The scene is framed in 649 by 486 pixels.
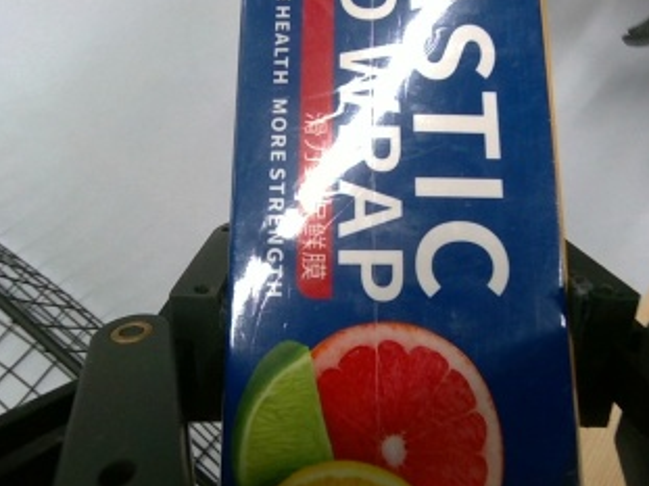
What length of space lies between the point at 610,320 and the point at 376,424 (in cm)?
4.1

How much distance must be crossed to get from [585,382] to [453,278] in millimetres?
29

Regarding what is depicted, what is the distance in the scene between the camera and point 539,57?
0.081m

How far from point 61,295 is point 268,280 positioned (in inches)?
7.21

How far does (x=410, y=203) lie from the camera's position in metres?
0.076

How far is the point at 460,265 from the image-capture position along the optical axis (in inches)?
2.88

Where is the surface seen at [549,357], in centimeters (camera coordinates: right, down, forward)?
(3.5, 1.8, 7.0)

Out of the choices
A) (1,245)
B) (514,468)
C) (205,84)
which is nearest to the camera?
(514,468)

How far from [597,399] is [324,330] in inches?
1.91

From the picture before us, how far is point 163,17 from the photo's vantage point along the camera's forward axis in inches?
9.95

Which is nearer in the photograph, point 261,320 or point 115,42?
point 261,320

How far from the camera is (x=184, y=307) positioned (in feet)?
0.249

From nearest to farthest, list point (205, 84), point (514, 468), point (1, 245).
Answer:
point (514, 468) < point (1, 245) < point (205, 84)

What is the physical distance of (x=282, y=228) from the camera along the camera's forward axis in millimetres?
75

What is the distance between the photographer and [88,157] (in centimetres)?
23.1

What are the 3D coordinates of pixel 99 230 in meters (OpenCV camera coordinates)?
(-0.110, -0.006, 0.223)

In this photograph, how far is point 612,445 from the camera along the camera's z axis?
222 millimetres

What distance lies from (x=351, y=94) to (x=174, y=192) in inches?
6.69

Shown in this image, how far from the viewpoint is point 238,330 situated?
0.072m

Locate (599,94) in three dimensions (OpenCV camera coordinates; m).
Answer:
(0.163, -0.088, 0.263)

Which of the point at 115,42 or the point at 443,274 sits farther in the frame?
the point at 115,42

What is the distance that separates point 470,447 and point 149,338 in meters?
0.052

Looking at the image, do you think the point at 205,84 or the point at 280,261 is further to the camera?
the point at 205,84
